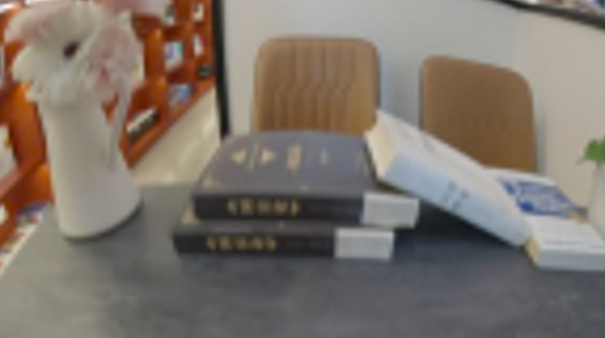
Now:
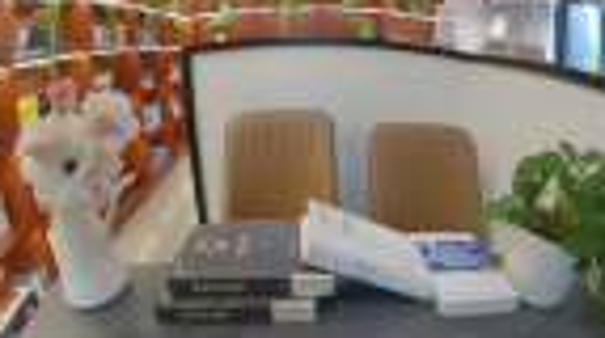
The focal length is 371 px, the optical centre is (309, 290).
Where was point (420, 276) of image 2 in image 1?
[514, 216]
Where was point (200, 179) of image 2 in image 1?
[226, 110]
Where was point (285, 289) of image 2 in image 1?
[355, 213]
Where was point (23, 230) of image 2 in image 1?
[30, 165]
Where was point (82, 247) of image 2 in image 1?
[81, 156]
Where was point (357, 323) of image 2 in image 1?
[443, 265]
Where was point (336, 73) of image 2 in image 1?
[382, 4]
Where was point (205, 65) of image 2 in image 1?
out of view
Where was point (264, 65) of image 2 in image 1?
out of view
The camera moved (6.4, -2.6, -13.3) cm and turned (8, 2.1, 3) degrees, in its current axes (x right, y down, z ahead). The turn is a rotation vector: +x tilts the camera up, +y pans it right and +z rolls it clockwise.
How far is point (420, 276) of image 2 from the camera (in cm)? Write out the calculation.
Match in image 1: (514, 216)
Lens distortion: too large to triangulate
Depth by eye ≈ 54.6 cm
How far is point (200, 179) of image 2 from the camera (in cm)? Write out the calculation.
Match in image 1: (226, 110)
Lens distortion: too large to triangulate
Depth by eye ≈ 150.1 cm
